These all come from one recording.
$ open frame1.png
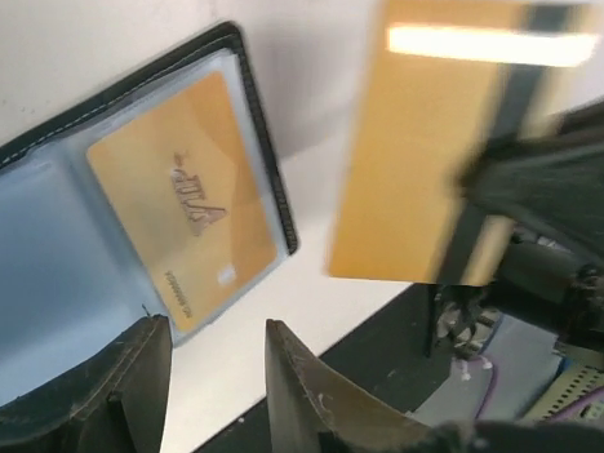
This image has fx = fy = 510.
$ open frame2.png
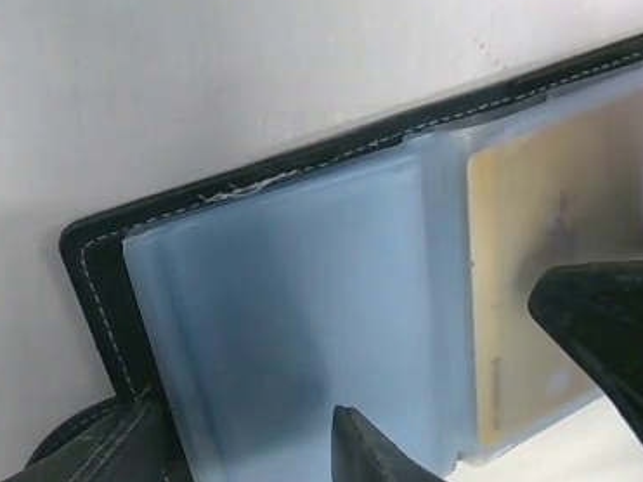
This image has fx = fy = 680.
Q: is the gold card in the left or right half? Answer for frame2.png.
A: right
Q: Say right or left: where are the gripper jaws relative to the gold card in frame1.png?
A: right
